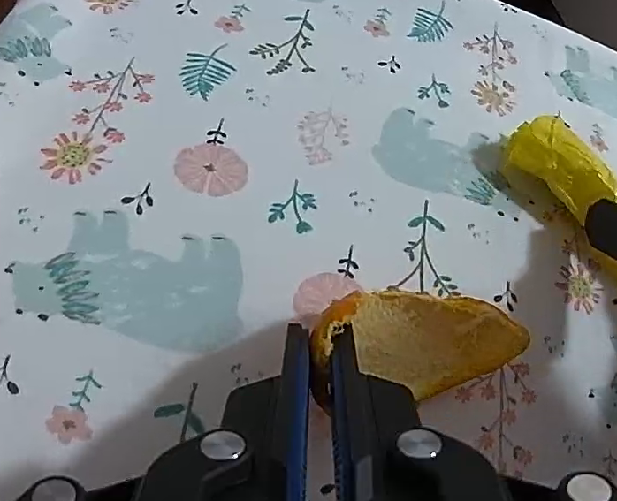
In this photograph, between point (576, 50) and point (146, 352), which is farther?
point (576, 50)

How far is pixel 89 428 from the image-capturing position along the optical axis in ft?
0.40

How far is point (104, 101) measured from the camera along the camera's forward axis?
17.3 centimetres

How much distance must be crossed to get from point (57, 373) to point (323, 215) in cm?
9.4

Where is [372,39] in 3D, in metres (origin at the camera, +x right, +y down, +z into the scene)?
(0.028, -0.091, 0.223)

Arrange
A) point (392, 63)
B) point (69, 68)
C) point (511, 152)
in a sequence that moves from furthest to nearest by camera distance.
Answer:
point (392, 63)
point (511, 152)
point (69, 68)

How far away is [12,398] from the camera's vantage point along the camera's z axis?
12.0 cm

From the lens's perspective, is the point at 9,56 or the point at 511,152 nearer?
the point at 9,56

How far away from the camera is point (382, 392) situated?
97 mm

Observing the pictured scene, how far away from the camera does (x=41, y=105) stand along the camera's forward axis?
16.3 centimetres

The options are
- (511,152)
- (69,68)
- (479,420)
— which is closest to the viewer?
(479,420)

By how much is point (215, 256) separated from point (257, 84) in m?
0.07

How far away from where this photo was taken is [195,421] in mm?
132

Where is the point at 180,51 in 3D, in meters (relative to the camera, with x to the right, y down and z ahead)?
(-0.049, -0.074, 0.193)

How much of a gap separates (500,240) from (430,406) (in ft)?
0.23

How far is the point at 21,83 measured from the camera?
0.16 metres

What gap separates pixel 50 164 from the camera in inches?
6.10

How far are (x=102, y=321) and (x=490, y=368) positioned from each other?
10.7cm

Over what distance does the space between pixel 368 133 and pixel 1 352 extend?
143 millimetres

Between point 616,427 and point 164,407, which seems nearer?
point 164,407

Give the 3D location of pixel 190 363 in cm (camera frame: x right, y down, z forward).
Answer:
(-3.1, 3.0, 13.9)

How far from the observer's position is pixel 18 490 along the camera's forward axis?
0.360 feet

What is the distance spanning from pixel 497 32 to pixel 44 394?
0.814ft
